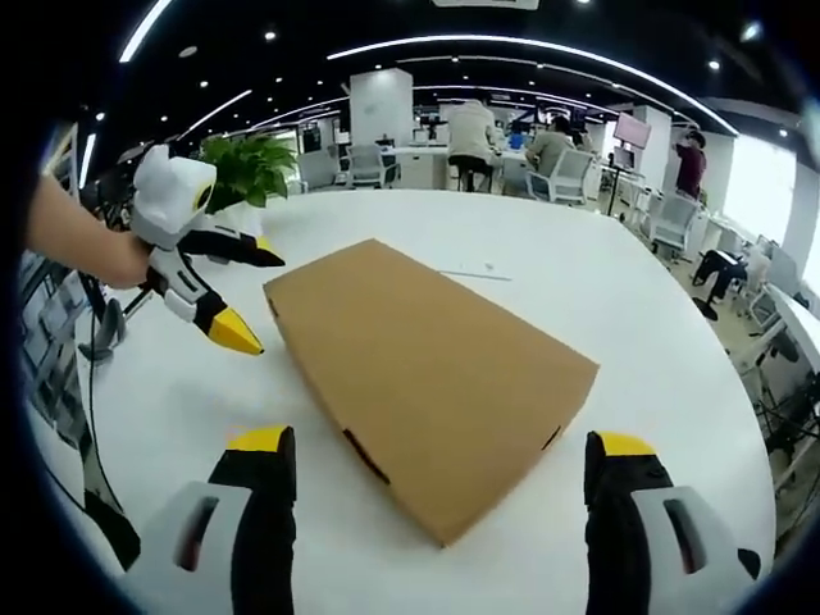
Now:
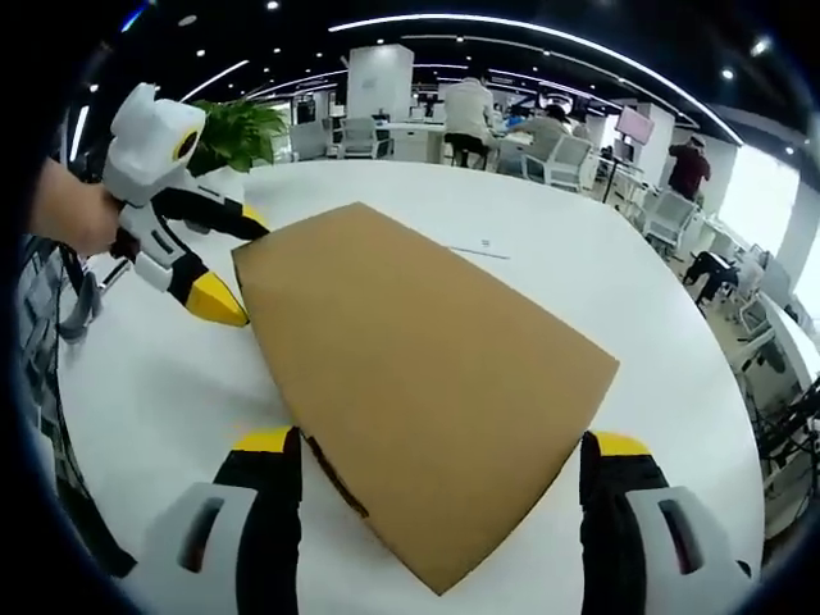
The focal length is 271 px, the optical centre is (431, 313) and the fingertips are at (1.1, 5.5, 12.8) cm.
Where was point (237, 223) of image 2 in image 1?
[253, 255]
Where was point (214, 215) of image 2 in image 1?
[232, 248]
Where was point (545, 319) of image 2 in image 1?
[533, 334]
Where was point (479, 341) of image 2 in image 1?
[474, 354]
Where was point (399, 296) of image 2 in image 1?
[410, 322]
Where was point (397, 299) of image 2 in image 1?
[409, 324]
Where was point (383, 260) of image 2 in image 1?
[397, 294]
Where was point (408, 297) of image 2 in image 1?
[417, 323]
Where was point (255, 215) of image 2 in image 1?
[269, 247]
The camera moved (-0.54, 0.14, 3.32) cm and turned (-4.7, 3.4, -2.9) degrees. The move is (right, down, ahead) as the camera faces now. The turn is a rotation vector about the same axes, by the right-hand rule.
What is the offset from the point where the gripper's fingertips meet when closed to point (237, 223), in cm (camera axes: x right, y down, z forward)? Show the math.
Same point in image 1: (253, 255)
Lens distortion: too large to triangulate
Depth by eye ≈ 19.8 cm
Right of the camera ≈ -18.5 cm
Down from the camera ≈ -8.5 cm
Offset = (right, down, depth) - fingertips = (-18.5, -8.5, 19.8) - (1.1, 5.5, 12.8) = (-19.6, -14.0, 7.0) cm
Between the fingers? no
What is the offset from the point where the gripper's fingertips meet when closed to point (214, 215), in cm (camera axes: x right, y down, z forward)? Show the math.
Same point in image 1: (232, 248)
Lens distortion: too large to triangulate
Depth by eye ≈ 17.7 cm
Right of the camera ≈ -20.1 cm
Down from the camera ≈ -9.0 cm
Offset = (right, down, depth) - fingertips = (-20.1, -9.0, 17.7) - (1.1, 5.5, 12.8) = (-21.2, -14.5, 4.9) cm
Between the fingers? no
